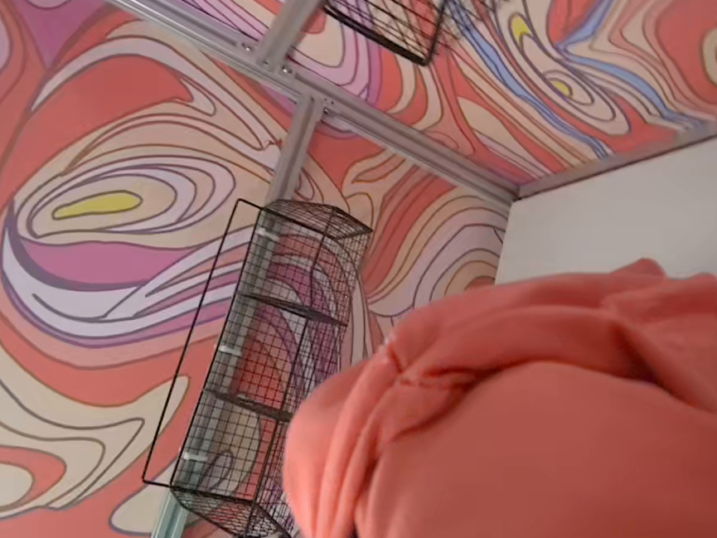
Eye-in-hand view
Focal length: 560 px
the spot at (154,437) range from camera = 0.703 m
the spot at (500,210) z distance from camera = 0.968 m
est. distance the spot at (607,31) to the spot at (154,437) = 0.678 m
depth at the spot at (411,194) = 0.907 m
farther item, the spot at (607,31) vs the spot at (39,84) = the spot at (39,84)
